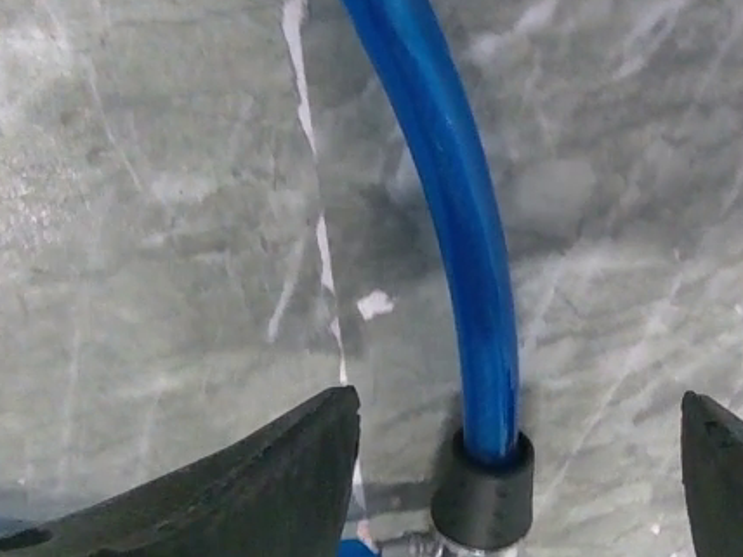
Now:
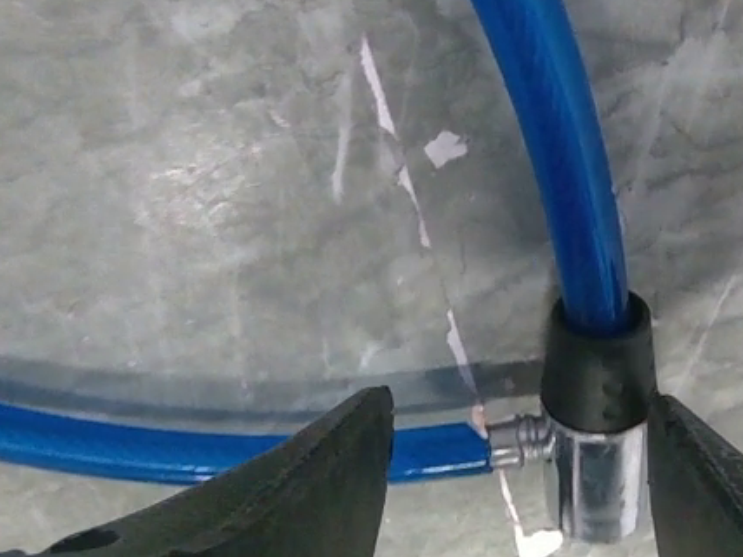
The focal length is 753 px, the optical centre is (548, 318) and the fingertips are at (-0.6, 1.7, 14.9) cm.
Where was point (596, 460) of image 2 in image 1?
out of view
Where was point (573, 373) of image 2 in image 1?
[467, 494]
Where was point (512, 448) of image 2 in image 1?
out of view
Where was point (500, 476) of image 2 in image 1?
out of view
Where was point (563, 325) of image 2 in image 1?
[458, 451]
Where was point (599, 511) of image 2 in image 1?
out of view
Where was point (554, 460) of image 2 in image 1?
out of view
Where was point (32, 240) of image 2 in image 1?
out of view
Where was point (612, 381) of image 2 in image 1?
[501, 508]
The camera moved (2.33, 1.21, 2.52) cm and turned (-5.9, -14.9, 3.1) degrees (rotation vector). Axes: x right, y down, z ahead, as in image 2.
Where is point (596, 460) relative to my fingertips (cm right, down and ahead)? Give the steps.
In image 1: out of view, so can't triangulate
Depth ≈ 15.6 cm
Right of the camera = (x - centre x) · depth / focal length = (596 - 548) · 15.6 / 753 = 1.0 cm
Down from the camera = (y - centre y) · depth / focal length = (460 - 318) · 15.6 / 753 = 2.9 cm
From the fingertips = (right, down, depth) - fingertips = (1.0, 2.9, 15.6) - (-0.6, 1.7, 14.9) = (1.6, 1.2, 0.7) cm
Would the fingertips close on that exact spot? maybe
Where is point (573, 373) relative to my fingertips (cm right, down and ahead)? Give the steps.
In image 1: (467, 494)
Lens distortion: small
Corrected for the turn = (467, 494) rotated by (5.9, 14.9, -3.1) degrees = (671, 413)
Disparity in x = 671 - 573 = 98 px
Pixels from centre = 671 - 548 = 123 px
Depth = (focal length · move right - pixels from centre · move ahead) / disparity = (753 · 2.33 - 123 · 2.52) / 98 = (1754.49 - 309.96) / 98 = 1444.53 / 98 = 14.7 cm
Right of the camera = (x - centre x) · depth / focal length = (573 - 548) · 14.7 / 753 = 0.5 cm
Down from the camera = (y - centre y) · depth / focal length = (373 - 318) · 14.7 / 753 = 1.1 cm
From the fingertips = (right, down, depth) - fingertips = (0.5, 1.1, 14.7) - (-0.6, 1.7, 14.9) = (1.1, -0.6, -0.2) cm
Would the fingertips close on that exact spot? yes
